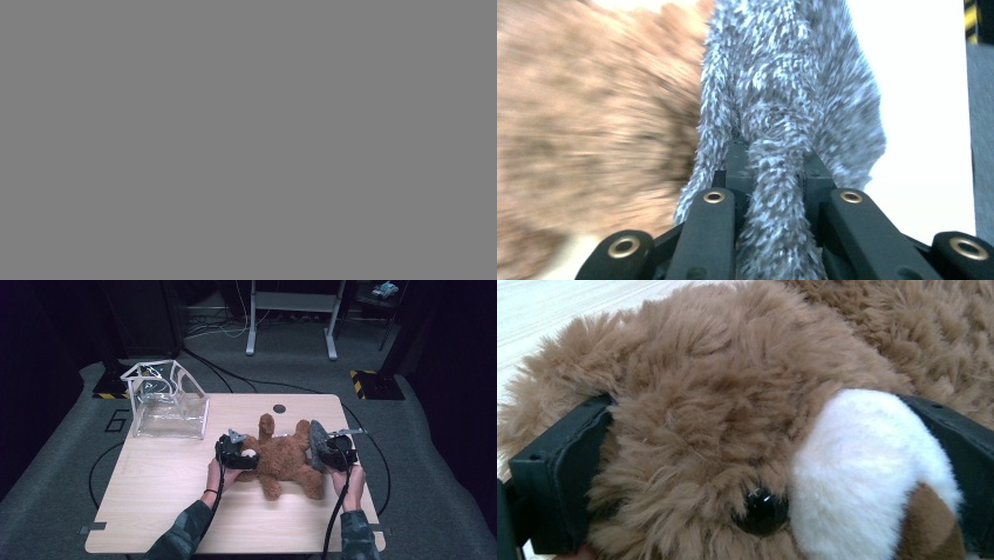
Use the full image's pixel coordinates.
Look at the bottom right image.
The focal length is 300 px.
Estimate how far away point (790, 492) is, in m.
0.068
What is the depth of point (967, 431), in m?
0.071
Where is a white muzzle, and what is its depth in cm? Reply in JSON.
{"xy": [863, 462], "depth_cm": 6.4}
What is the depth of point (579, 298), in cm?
23.1
